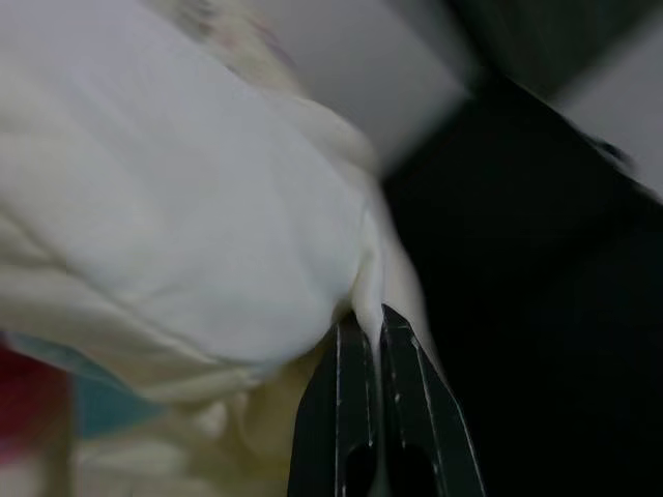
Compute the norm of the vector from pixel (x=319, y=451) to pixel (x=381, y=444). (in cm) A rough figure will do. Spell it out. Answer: one centimetre
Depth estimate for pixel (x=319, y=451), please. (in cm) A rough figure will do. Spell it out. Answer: seven centimetres
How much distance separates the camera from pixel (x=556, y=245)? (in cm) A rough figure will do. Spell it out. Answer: eighty-eight centimetres
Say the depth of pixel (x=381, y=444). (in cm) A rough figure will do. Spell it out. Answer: seven centimetres
